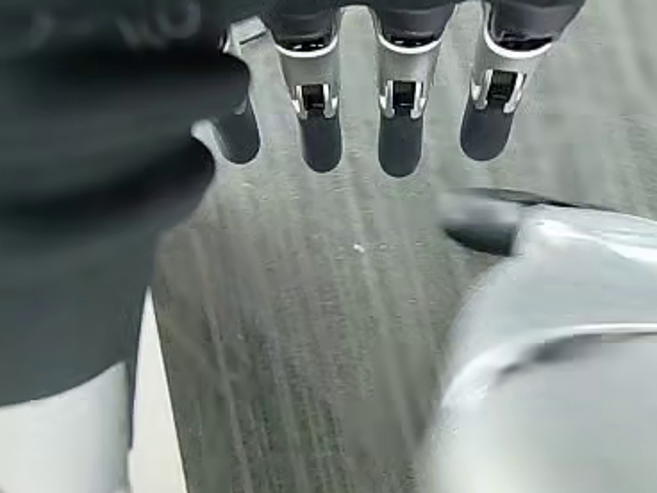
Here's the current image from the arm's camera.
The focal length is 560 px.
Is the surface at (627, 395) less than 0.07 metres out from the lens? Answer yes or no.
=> No
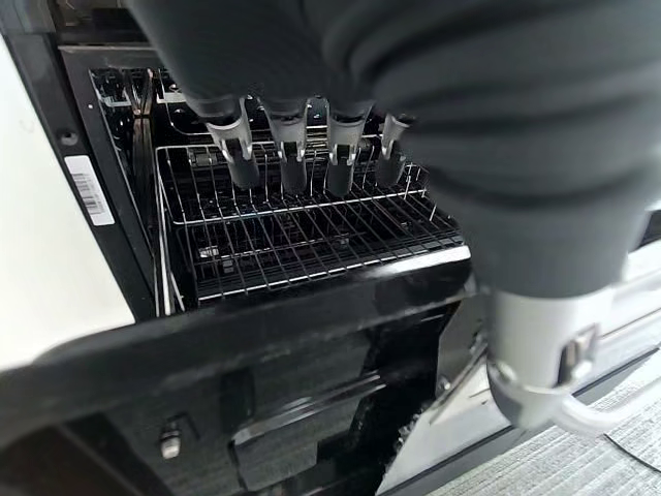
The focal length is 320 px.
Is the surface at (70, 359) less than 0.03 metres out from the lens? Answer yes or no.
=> No
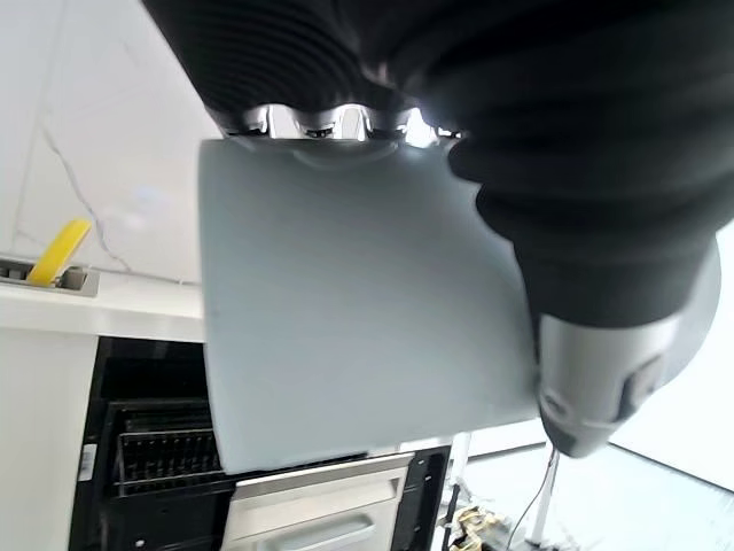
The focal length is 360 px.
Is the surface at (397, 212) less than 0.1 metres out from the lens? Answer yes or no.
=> Yes
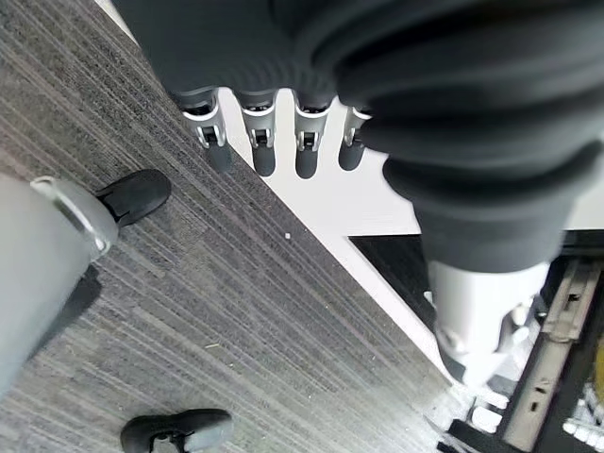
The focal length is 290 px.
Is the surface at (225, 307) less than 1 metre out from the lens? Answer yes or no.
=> Yes
